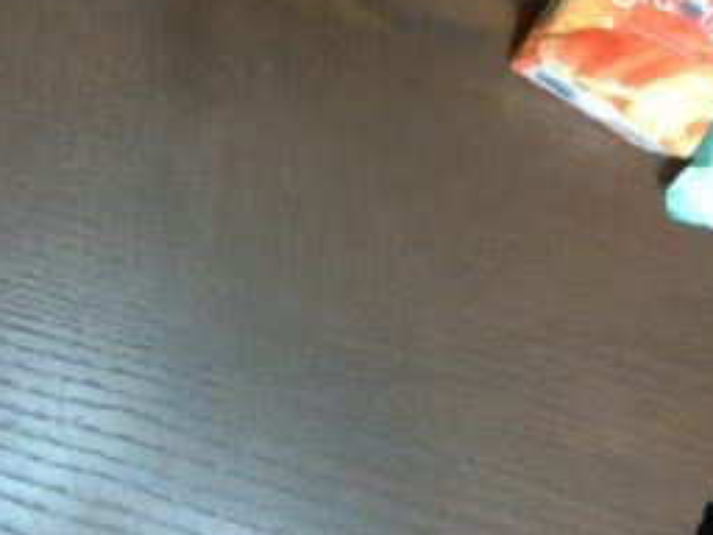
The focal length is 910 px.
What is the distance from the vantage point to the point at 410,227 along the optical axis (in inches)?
10.90

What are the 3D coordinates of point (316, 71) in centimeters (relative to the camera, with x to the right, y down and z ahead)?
(-1.2, -5.8, 26.4)

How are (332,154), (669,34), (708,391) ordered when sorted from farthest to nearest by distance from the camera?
(708,391) → (332,154) → (669,34)

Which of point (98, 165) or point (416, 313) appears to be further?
point (416, 313)

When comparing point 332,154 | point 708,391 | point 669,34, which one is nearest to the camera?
point 669,34

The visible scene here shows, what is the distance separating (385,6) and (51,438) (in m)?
0.163

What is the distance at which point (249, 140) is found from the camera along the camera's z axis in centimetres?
26.3

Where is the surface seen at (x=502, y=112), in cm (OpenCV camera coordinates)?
(4.3, -4.7, 27.6)

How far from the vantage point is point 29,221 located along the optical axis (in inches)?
10.05

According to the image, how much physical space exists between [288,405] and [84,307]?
6.8 cm

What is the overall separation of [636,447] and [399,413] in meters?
0.078

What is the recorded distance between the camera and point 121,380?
268 mm

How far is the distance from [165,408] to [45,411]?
0.036 metres

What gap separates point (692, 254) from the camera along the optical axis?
295mm

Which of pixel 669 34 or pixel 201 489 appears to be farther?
pixel 201 489

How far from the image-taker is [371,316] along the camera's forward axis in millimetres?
279

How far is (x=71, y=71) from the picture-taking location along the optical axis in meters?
0.251

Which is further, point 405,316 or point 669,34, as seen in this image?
point 405,316

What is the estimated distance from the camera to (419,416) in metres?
0.288

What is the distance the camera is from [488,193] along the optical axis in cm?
28.0

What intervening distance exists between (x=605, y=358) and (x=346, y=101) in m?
0.115

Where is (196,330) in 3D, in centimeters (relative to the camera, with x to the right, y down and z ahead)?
(-4.9, 1.9, 27.0)

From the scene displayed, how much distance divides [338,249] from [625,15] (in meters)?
0.103
